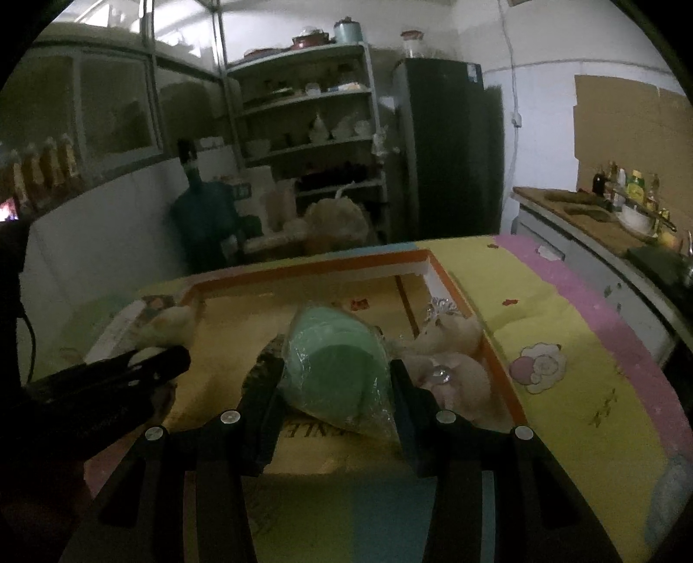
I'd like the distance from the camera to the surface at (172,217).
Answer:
The surface at (172,217) sits about 87.8 centimeters away.
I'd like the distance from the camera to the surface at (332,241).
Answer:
The surface at (332,241) sits about 100.6 centimeters away.
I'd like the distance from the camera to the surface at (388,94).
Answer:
The surface at (388,94) sits about 162.9 centimeters away.
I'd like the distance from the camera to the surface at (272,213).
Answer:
The surface at (272,213) sits about 132.7 centimeters away.
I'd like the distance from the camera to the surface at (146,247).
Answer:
The surface at (146,247) sits about 72.6 centimeters away.
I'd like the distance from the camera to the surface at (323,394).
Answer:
The surface at (323,394) sits about 10.1 centimeters away.
